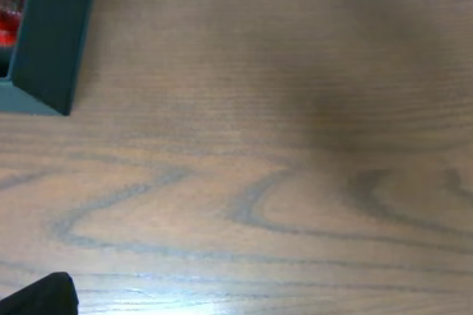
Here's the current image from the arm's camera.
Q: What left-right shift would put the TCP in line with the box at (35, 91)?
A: left 16.3 cm
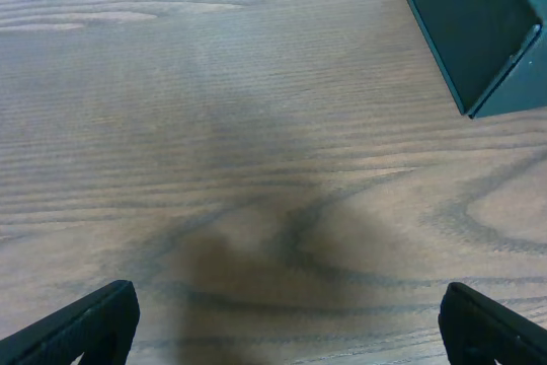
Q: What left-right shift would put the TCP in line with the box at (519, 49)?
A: right 13.1 cm
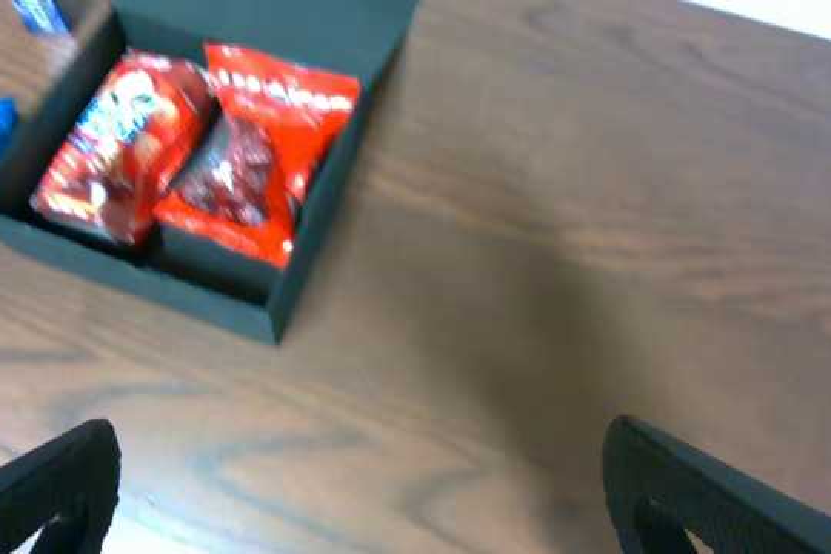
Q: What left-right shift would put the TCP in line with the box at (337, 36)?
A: left 1.7 cm
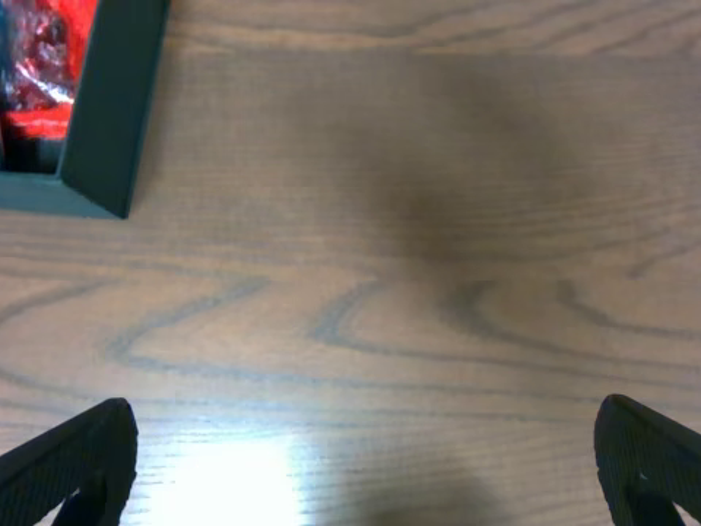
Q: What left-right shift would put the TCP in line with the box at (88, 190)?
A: left 16.3 cm
